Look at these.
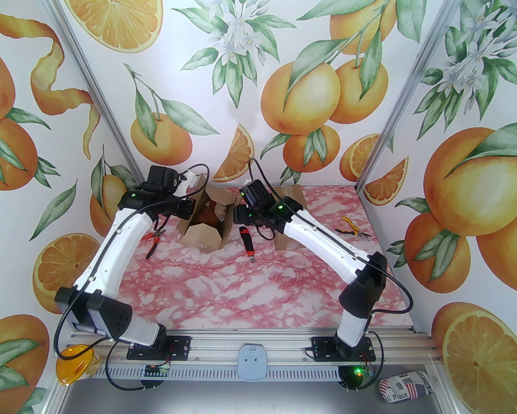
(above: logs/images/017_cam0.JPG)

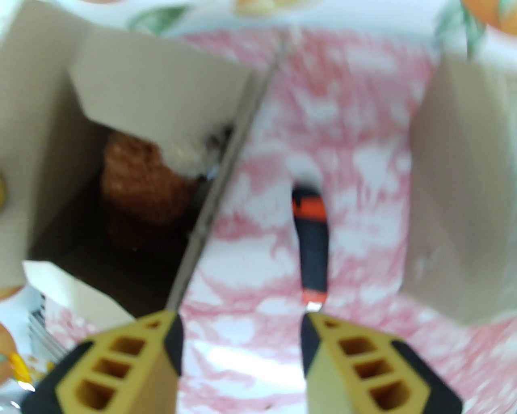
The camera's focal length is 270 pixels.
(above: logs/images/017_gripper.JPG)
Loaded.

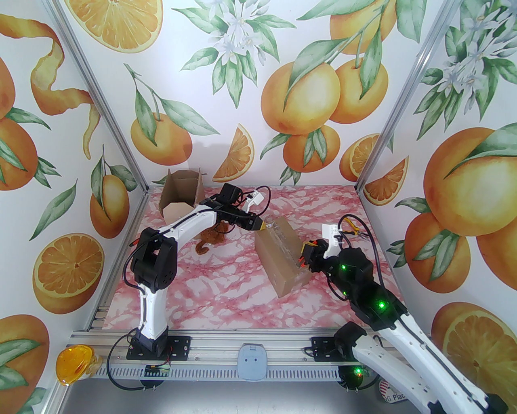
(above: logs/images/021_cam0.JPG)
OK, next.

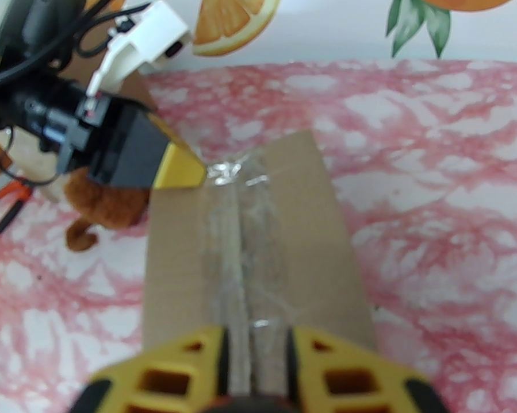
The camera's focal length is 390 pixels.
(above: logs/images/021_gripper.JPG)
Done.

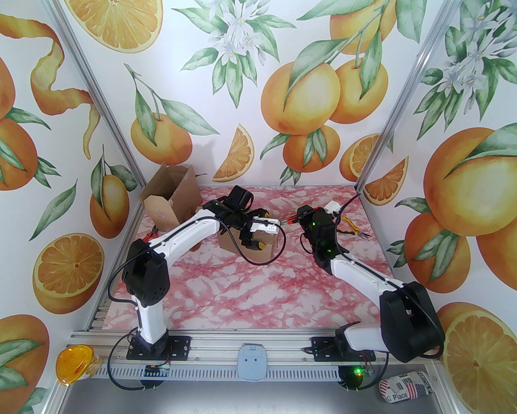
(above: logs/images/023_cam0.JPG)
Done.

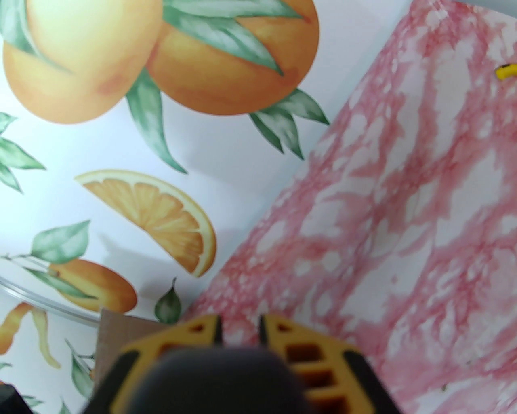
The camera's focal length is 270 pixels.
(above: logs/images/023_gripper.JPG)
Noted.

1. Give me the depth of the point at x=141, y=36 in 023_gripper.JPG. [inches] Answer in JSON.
{"result_in": 12.2}
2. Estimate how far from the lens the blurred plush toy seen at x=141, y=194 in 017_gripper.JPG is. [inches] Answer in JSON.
{"result_in": 8.8}
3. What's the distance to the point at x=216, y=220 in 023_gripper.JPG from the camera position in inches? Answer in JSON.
{"result_in": 21.1}
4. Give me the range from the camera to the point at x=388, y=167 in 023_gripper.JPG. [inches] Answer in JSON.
{"result_in": 11.4}
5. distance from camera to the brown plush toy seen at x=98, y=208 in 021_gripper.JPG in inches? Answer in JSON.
{"result_in": 17.2}
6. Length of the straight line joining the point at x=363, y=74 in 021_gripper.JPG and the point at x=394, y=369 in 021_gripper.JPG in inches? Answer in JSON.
{"result_in": 21.9}
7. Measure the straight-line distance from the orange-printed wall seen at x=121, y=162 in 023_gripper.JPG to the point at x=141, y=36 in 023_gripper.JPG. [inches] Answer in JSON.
{"result_in": 8.5}
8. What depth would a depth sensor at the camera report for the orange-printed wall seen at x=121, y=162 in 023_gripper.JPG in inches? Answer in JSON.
{"result_in": 16.8}
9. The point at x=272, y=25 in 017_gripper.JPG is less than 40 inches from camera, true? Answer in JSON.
{"result": true}
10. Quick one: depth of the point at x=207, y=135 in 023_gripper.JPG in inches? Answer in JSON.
{"result_in": 16.7}
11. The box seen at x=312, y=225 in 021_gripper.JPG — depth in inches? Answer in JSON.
{"result_in": 9.2}
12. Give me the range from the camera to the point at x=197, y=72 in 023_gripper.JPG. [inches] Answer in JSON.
{"result_in": 14.2}
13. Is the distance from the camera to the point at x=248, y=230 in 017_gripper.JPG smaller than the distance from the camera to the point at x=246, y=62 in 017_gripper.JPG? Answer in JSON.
{"result": true}
